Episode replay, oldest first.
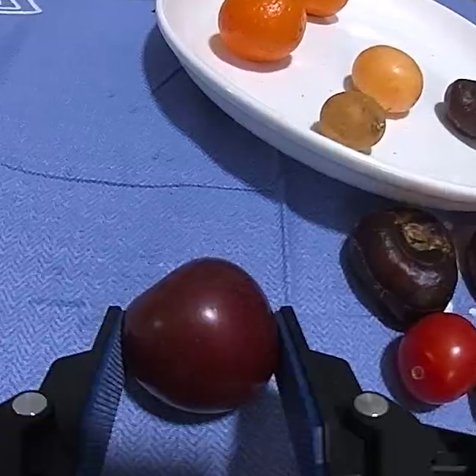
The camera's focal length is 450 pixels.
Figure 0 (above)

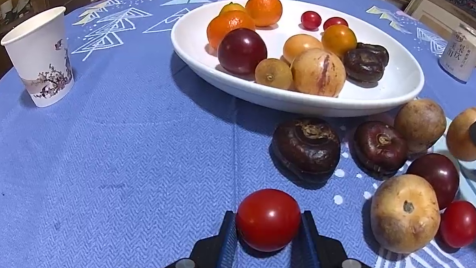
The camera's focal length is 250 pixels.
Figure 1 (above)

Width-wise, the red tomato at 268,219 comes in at 0.030 m.
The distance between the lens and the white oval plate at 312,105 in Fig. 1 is 0.149 m.
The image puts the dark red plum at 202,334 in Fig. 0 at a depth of 0.098 m.
